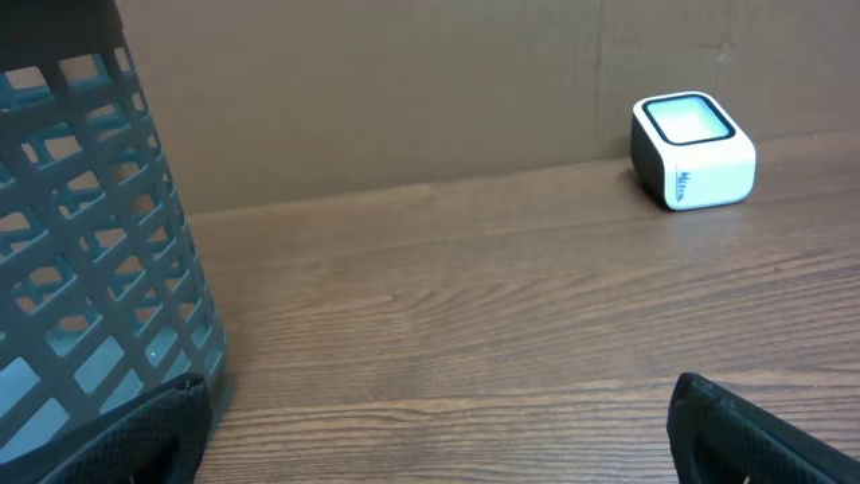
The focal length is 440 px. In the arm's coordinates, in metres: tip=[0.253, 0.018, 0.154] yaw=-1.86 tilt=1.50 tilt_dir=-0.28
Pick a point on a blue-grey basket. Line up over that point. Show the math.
Blue-grey basket: pixel (112, 320)
Where the gripper would land: below the picture
Offset right in the picture ≈ -0.158 m
Offset up in the picture ≈ 0.094 m
Picture right, in the arm's axes = (cos(yaw), sin(yaw)) = (cos(-1.86), sin(-1.86)) = (-0.285, -0.958)
Picture up, in the arm's axes = (-sin(yaw), cos(yaw)) = (0.958, -0.285)
Move = offset right · picture right + offset up · picture up = -0.158 · (-0.285, -0.958) + 0.094 · (0.958, -0.285) = (0.135, 0.125) m
Target = tip + move = (0.253, 0.018) + (0.135, 0.125) = (0.388, 0.143) m
Distance to move = √(0.135² + 0.125²) = 0.184 m
Lined up before moving (within 0.02 m)? 0.184 ≥ 0.02, so no
